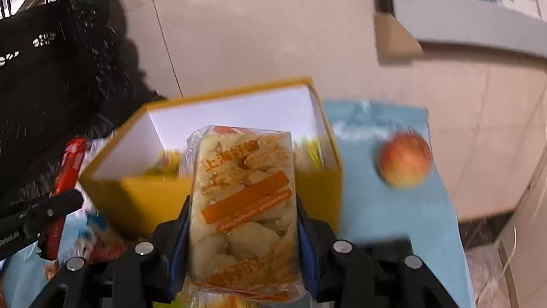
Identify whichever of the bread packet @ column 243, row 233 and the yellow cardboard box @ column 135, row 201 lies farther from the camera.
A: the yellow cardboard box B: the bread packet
A
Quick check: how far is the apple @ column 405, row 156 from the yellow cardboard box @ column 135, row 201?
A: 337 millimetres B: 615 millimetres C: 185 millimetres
A
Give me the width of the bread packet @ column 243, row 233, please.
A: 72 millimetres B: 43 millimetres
B
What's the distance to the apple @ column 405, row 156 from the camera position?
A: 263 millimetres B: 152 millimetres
A
